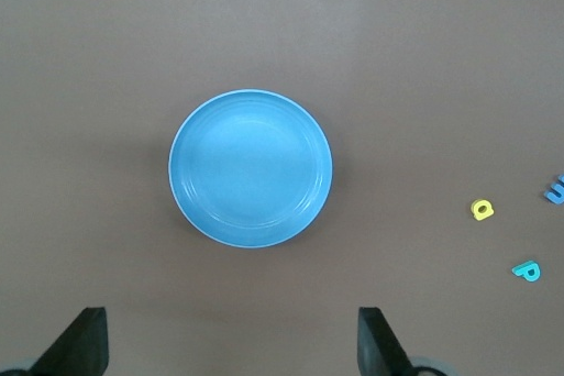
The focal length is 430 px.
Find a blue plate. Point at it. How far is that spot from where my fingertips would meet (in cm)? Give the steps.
Where the fingertips would meet: at (233, 316), depth ≈ 16.4 cm
Blue plate: at (251, 164), depth ≈ 53.3 cm
Forward = object depth - fingertip depth = 53.3 - 16.4 = 36.9 cm
Right of the fingertips ≈ -0.1 cm
Down from the fingertips ≈ -5.1 cm
Straight-line distance = √(forward² + right² + down²) = √(36.9² + (-0.1)² + (-5.1)²) = 37.3 cm
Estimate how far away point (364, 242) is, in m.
0.559
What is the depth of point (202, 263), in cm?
55.9
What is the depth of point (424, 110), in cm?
52.9
